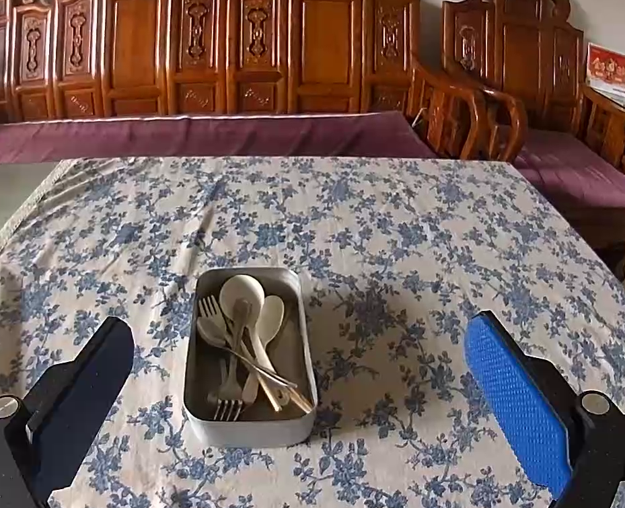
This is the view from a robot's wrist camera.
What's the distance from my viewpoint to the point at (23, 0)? 112.7 cm
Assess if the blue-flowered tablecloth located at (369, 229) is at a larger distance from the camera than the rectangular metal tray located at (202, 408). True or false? true
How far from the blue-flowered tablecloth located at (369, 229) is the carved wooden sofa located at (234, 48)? 100.9 cm
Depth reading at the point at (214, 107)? 140.4 cm
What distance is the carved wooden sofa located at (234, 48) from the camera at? 131.7 cm
